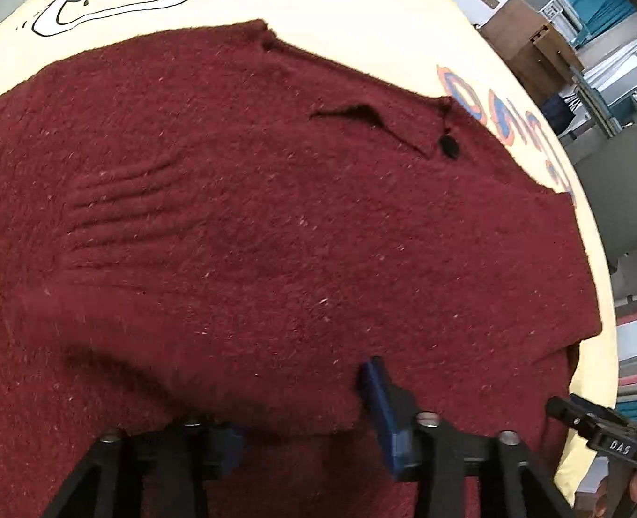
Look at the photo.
Depth estimate for pixel (x=514, y=450), please.
(1) 0.094 m
(2) 0.150 m
(3) 0.240 m
(4) 0.059 m
(4) 0.059 m
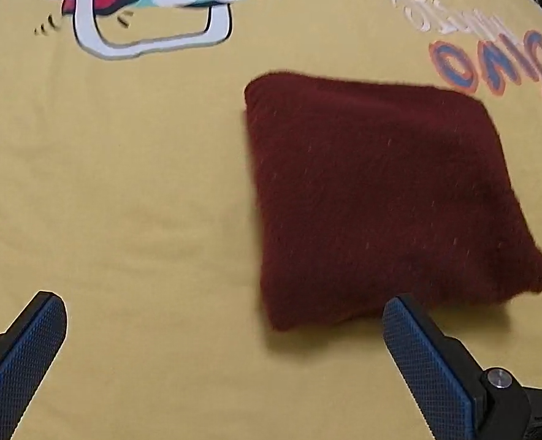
Depth estimate for pixel (x=231, y=24), please.
(1) 0.511 m
(2) 0.251 m
(3) 0.124 m
(4) 1.038 m
(1) 0.511 m
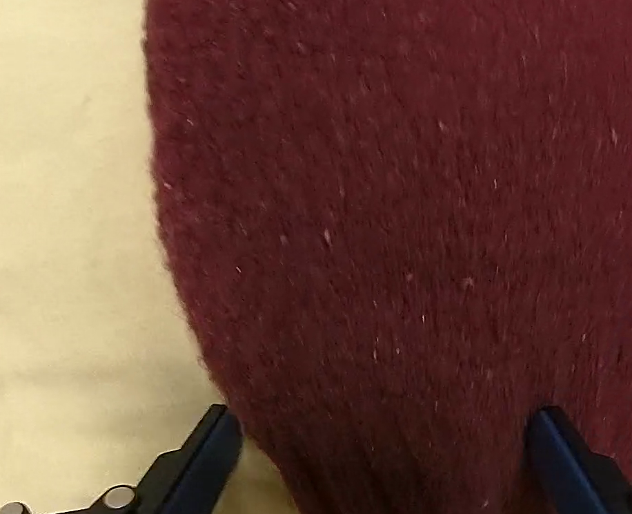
Depth estimate for pixel (x=205, y=225), please.
(1) 0.031 m
(2) 0.061 m
(3) 0.123 m
(3) 0.123 m
